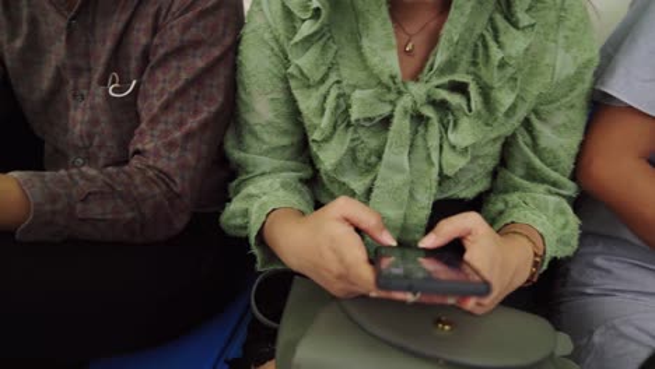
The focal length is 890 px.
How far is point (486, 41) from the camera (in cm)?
127.0
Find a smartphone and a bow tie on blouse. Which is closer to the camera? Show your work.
Smartphone: pixel (428, 271), depth ≈ 102.9 cm
Bow tie on blouse: pixel (416, 143), depth ≈ 128.8 cm
Depths: 102.9 < 128.8
Closer: smartphone
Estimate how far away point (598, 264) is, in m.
1.42
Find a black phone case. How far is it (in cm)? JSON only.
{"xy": [427, 281], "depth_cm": 100.4}
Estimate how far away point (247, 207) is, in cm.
132.5
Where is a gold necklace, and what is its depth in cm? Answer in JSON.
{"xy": [412, 35], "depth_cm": 131.0}
